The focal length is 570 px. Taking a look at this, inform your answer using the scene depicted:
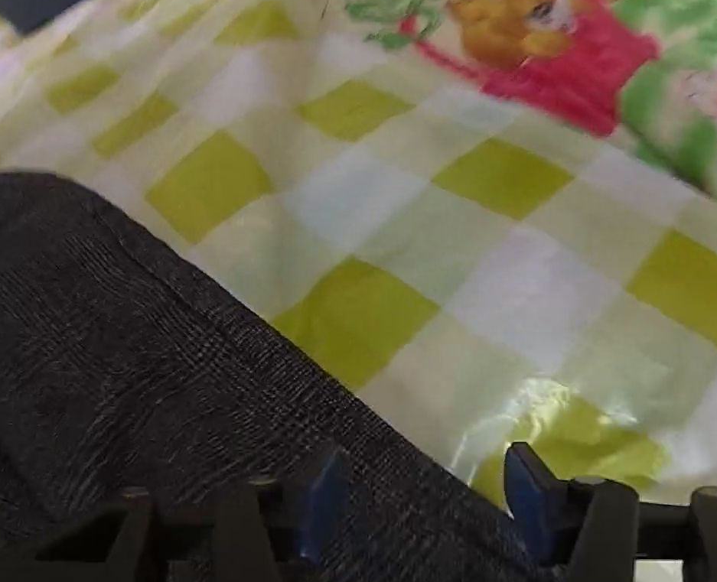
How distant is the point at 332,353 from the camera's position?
0.20 meters

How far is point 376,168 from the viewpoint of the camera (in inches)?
9.91

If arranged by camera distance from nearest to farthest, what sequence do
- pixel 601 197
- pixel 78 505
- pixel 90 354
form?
1. pixel 78 505
2. pixel 90 354
3. pixel 601 197

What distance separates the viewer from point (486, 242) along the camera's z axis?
215mm

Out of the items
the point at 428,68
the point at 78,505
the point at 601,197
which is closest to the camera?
the point at 78,505

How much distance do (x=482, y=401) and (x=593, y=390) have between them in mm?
36

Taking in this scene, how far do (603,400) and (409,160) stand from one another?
139 millimetres

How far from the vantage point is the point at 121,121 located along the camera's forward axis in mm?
286

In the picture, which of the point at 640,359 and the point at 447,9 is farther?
the point at 447,9

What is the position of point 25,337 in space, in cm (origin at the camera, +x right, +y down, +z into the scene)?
(-13.1, 1.6, 19.5)

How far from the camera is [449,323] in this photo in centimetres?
19.5

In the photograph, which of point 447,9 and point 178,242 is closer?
point 178,242

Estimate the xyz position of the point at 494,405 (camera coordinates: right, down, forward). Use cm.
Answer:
(4.2, 3.6, 17.2)

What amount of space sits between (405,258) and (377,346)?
0.132 feet

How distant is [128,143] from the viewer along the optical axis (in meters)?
0.27

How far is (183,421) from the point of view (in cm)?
16.8

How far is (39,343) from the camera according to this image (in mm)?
192

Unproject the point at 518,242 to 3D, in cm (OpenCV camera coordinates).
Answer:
(6.1, -1.9, 21.3)

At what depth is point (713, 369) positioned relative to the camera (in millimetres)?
165

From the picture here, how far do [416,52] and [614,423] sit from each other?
0.823ft

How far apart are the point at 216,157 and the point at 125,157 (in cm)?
5.0

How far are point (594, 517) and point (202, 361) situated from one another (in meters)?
0.14

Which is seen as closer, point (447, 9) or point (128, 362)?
point (128, 362)
